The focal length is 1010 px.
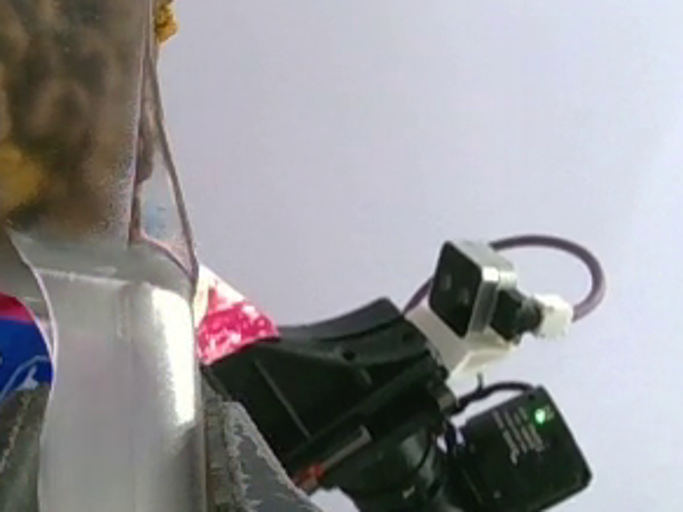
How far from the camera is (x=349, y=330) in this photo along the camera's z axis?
0.53 metres

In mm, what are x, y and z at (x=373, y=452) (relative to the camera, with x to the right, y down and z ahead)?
(14, 99, 516)

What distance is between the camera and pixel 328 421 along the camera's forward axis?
50.9cm

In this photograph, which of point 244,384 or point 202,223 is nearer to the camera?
point 244,384

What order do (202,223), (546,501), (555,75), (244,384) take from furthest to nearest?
1. (555,75)
2. (202,223)
3. (546,501)
4. (244,384)

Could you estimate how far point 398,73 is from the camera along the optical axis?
931 mm

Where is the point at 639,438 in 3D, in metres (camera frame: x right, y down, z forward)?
(0.281, 0.176, 1.024)

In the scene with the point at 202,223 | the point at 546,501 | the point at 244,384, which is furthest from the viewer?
the point at 202,223

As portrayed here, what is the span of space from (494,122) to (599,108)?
0.11 m

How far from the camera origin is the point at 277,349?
1.631 ft

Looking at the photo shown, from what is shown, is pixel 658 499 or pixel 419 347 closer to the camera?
pixel 419 347

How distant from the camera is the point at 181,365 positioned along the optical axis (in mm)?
132

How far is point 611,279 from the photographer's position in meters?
1.01

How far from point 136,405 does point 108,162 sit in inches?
1.29

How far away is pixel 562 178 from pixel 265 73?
30.1cm

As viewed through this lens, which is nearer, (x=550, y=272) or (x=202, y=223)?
(x=202, y=223)

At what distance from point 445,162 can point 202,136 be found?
0.23 meters

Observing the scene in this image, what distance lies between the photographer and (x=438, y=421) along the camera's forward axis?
21.19 inches

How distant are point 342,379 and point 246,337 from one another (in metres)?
0.05

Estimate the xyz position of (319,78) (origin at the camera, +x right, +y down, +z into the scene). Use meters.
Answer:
(-0.023, -0.159, 0.908)

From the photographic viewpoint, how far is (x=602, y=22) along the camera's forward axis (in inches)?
38.88

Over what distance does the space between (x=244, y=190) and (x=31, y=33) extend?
765mm

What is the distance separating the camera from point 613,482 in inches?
40.02
